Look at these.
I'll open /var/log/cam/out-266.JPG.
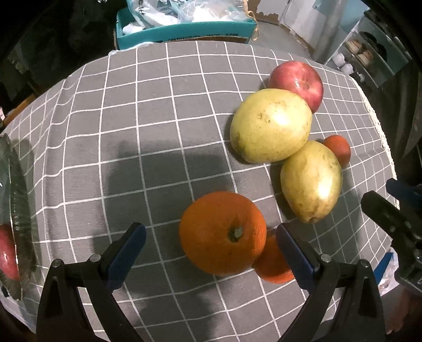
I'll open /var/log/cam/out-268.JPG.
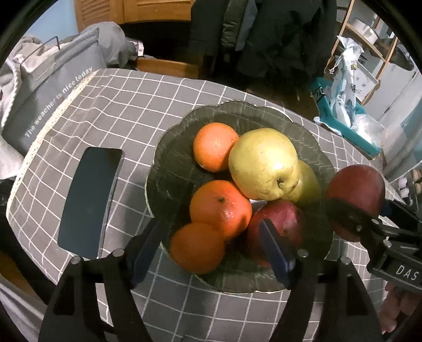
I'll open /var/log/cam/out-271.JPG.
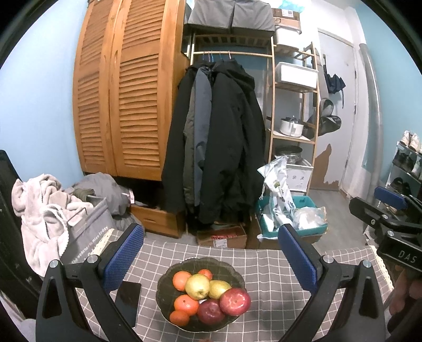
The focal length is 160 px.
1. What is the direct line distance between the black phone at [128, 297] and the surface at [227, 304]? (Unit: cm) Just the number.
29.0
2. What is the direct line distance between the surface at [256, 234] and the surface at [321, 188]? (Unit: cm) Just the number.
151.6
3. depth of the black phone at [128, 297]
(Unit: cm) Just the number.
32.9
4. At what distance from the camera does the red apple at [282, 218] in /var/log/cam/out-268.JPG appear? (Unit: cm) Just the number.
14.2
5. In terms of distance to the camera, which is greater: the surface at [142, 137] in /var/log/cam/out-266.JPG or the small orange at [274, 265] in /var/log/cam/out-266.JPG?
surface at [142, 137] in /var/log/cam/out-266.JPG
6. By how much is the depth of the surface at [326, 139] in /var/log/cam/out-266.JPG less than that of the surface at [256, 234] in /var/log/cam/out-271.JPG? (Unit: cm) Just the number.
60.7
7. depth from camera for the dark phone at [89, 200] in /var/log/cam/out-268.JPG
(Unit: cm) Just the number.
17.1
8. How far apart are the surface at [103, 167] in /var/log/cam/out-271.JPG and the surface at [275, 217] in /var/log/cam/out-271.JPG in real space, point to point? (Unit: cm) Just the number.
105.3
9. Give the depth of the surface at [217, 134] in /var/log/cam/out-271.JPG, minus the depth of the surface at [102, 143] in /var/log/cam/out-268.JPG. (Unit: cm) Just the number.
42.6
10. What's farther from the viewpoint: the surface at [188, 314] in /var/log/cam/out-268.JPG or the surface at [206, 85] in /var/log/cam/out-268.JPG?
surface at [206, 85] in /var/log/cam/out-268.JPG
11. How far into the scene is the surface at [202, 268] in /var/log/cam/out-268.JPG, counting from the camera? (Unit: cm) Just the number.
11.8
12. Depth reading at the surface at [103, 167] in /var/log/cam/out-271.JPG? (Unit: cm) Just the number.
89.0
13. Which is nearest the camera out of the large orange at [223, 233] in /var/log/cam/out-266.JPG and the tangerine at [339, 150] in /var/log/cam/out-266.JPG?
large orange
